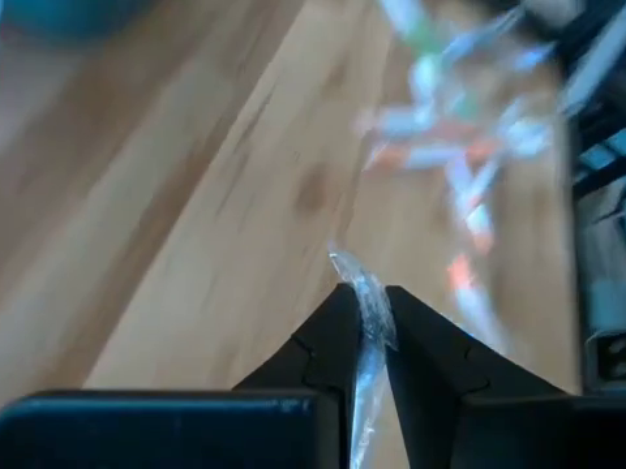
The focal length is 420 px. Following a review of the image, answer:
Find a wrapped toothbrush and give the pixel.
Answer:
(364, 341)

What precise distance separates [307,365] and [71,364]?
0.160 m

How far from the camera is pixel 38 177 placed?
0.209m

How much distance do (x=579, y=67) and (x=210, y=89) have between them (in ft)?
1.522

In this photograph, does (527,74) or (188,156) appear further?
(527,74)

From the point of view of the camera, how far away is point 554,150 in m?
0.448

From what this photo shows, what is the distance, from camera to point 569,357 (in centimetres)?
32.1

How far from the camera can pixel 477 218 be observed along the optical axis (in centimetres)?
34.0

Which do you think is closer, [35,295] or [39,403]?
[39,403]

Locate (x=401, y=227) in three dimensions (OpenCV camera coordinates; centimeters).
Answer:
(6.3, -0.5, 30.0)

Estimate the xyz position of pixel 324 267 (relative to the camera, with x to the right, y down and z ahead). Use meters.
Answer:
(0.007, 0.020, 0.259)

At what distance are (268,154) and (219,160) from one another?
0.034 metres

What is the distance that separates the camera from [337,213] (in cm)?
28.1

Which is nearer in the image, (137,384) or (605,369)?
(137,384)

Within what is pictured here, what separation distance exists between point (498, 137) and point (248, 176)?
0.792 ft

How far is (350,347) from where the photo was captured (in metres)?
0.072

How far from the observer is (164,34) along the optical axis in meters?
0.280

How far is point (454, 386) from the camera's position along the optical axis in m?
0.059
